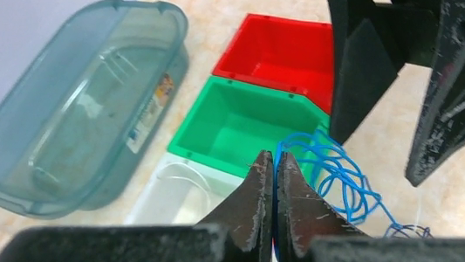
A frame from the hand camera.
(1) For this image, determine the depth of the red plastic bin near (276, 57). [centimetres] Roughly is fine.
Solution: 60
(2) Could you estimate how far the green plastic bin near (243, 117) is from the camera, in centimetres? Roughly is fine.
Solution: 56
(3) What's the distance from my viewpoint to the labelled teal container near (61, 143), in centimetres? Roughly is fine.
Solution: 62
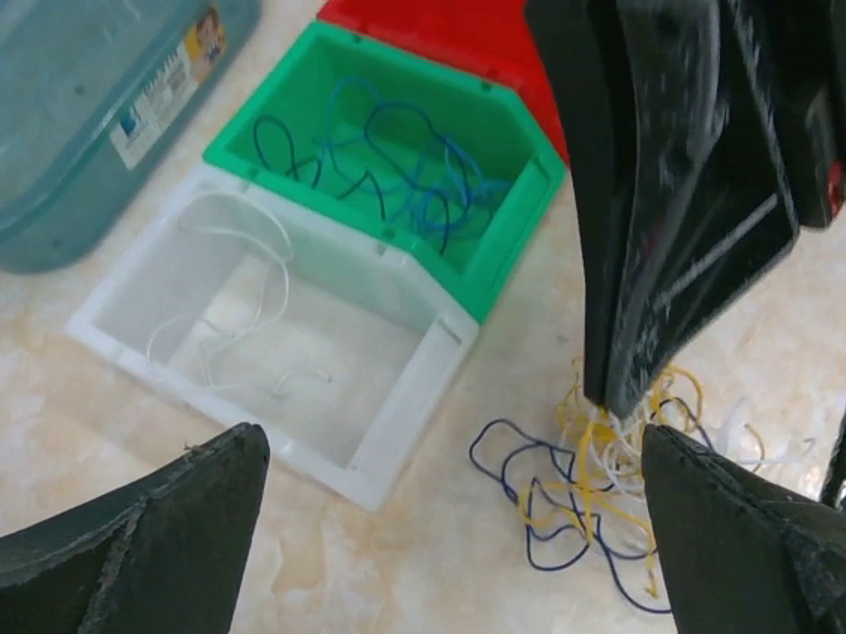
(4) For this image, determine the depth of the green plastic bin near (452, 209). [centimetres] Roughly is fine.
Solution: 43
(5) Could you estimate how far the labelled teal container near (2, 108) is from the camera, in centimetres? Roughly is fine.
Solution: 49
(6) What's the distance from my viewpoint to the red plastic bin near (470, 33), in centimetres? Roughly is fine.
Solution: 48
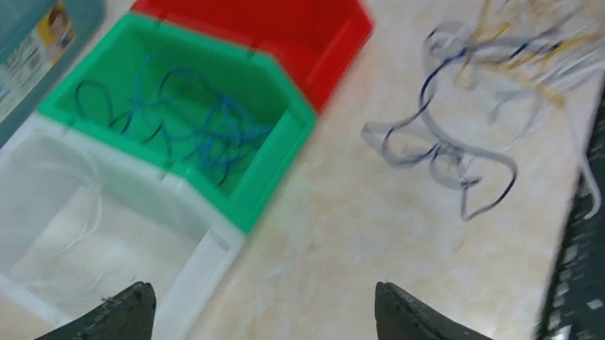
(7) For this image, determine the depth of the red plastic bin near (306, 25). [centimetres] Roughly is fine.
Solution: 43
(8) Could you estimate how far the green plastic bin near (241, 72) is from the camera, in centimetres? Roughly is fine.
Solution: 35
